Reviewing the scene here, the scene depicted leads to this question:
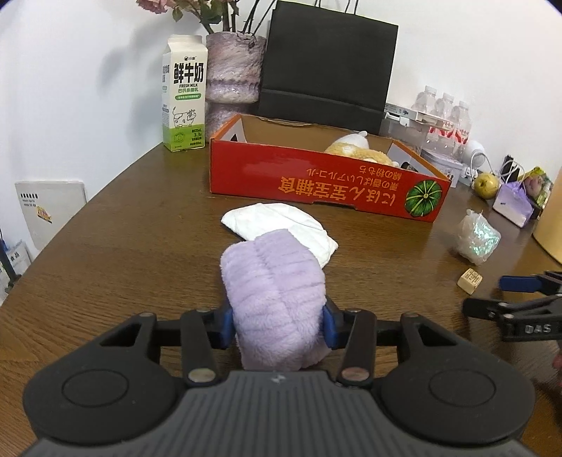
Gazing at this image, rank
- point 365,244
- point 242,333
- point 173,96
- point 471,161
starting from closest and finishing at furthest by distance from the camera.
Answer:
point 242,333 → point 365,244 → point 173,96 → point 471,161

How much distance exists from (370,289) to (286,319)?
126 millimetres

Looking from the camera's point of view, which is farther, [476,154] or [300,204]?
[476,154]

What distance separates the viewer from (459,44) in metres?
0.440

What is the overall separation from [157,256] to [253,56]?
0.418 metres

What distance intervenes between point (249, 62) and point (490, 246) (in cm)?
49.5

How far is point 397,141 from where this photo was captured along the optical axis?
506 millimetres

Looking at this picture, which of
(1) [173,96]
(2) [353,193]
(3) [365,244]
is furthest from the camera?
(1) [173,96]

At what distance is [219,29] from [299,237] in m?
0.483

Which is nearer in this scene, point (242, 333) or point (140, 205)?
point (242, 333)

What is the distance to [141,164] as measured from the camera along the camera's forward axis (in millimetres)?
394

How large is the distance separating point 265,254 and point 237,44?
0.444m

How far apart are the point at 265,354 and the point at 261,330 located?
1.2 centimetres

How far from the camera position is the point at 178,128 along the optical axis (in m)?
0.440

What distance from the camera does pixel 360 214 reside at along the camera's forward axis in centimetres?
33.0

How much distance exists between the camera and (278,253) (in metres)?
0.142

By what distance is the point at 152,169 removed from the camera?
37.9cm

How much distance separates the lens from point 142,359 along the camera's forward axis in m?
0.060

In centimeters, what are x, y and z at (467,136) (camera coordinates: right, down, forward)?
(51.8, -26.7, 54.8)

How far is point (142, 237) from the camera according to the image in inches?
9.27

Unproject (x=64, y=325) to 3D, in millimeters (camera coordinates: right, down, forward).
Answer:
(-158, 67, 135)

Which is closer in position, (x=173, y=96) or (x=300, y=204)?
(x=300, y=204)

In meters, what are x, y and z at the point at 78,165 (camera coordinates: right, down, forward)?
(-0.629, -0.214, 0.623)
